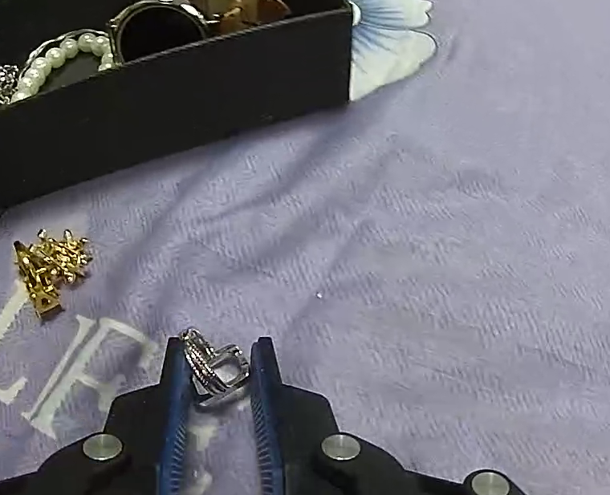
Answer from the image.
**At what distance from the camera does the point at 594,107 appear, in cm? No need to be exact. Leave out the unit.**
17

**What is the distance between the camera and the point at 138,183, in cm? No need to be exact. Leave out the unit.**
16

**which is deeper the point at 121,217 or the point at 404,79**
point at 404,79

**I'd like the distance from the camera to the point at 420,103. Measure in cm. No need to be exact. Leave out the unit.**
17

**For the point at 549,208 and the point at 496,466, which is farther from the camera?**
point at 549,208

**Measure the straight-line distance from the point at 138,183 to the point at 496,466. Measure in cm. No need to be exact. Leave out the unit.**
14

